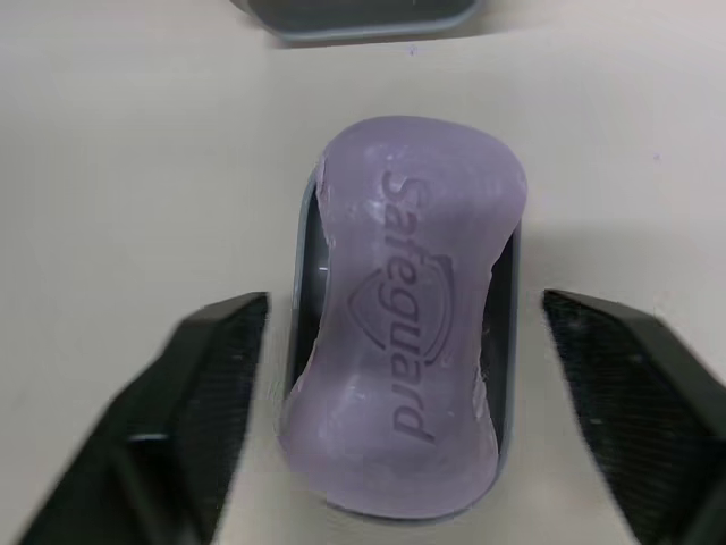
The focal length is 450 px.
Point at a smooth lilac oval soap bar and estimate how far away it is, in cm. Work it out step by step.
Position in the image: (387, 432)
Edges: (380, 516), (429, 119)
Span in the image = √((429 − 380)² + (516 − 119)²) = 400 px
True span ≈ 7.3 cm
Distance from the camera = focal length × true span / span in the image = 450 × 7.3 / 400 = 8.2 cm
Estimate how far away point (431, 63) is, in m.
0.115
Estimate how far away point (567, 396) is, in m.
0.093
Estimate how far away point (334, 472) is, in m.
0.076
